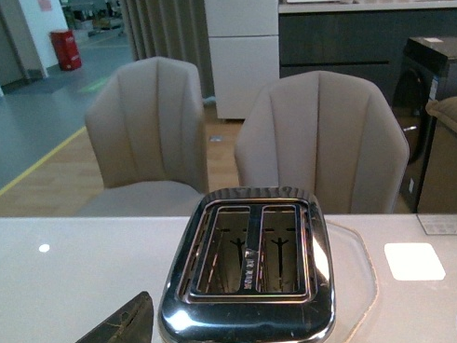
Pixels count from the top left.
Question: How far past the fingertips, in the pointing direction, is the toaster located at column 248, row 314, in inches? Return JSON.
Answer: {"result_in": 5.6}

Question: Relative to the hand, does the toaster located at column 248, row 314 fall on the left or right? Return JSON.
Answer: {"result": "left"}

